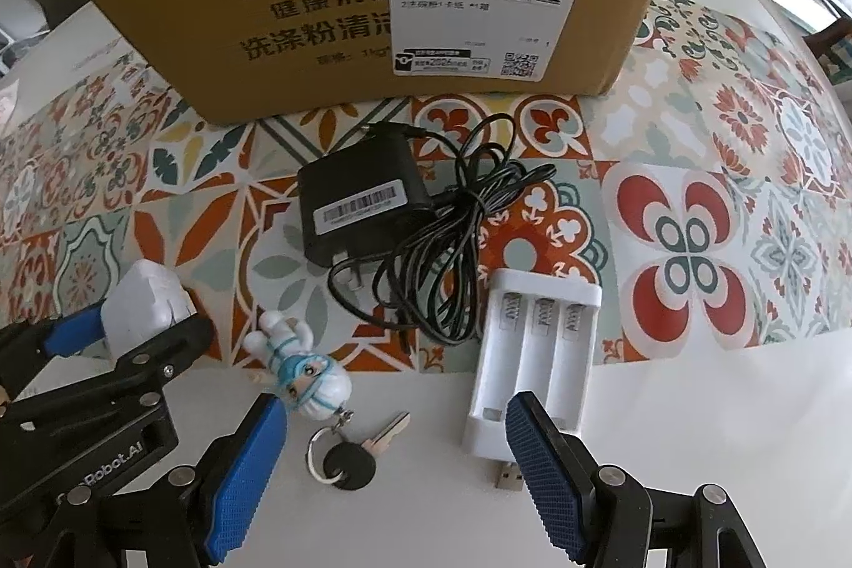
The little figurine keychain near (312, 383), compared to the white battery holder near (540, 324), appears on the left side in the image.
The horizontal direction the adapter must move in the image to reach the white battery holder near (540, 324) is right.
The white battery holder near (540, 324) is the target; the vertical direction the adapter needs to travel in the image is down.
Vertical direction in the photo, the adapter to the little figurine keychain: down.
